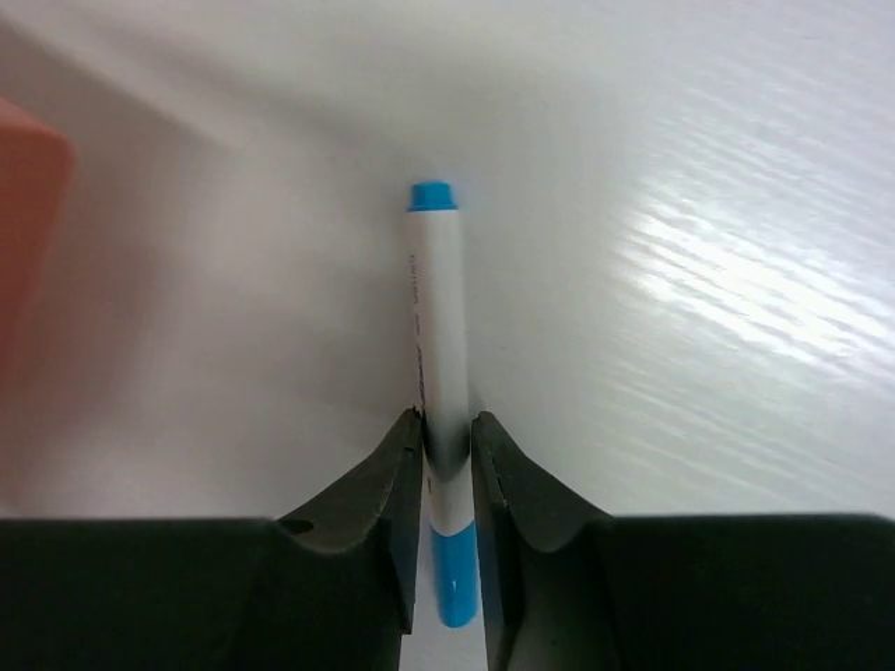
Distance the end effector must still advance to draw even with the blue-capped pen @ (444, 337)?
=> 0.5 centimeters
